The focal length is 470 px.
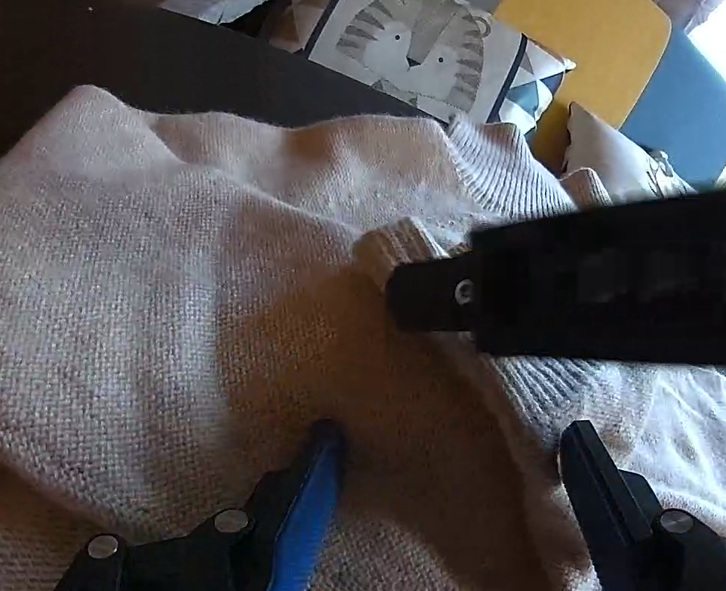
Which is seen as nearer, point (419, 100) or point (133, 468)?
point (133, 468)

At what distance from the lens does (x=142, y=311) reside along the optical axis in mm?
119

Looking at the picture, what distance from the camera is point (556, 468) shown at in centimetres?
10.8

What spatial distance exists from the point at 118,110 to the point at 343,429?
15.6 cm

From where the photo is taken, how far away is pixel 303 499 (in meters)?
0.088

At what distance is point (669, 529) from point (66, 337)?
13.9 cm

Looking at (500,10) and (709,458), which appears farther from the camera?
(500,10)

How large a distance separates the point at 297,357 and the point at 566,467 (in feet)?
0.264

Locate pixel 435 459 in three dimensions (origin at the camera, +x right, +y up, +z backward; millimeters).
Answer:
(20, -47, -126)

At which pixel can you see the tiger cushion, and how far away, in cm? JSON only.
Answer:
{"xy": [413, 41], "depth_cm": 66.7}

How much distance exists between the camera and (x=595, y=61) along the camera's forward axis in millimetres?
768

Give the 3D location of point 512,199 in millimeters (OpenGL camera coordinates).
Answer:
(97, 64, -292)

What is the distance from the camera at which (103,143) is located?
0.149 meters

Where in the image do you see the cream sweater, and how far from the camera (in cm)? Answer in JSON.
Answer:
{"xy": [156, 276], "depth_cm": 13.0}

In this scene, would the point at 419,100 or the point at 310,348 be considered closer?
the point at 310,348

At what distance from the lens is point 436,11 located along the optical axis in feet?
2.167

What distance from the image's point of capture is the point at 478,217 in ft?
0.839

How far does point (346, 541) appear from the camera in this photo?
10.7 cm

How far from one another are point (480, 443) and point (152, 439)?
91mm
